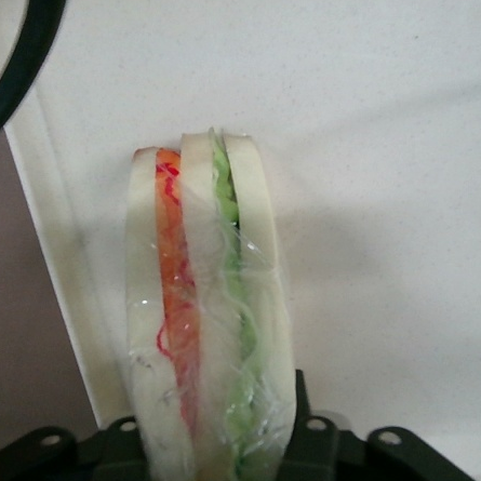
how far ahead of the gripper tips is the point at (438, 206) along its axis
about 0.7 cm
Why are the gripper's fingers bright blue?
The gripper's fingers are actually black, not bright blue.
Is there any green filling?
Yes, there is.
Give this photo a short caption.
Wrapped sandwich at a robot gripper
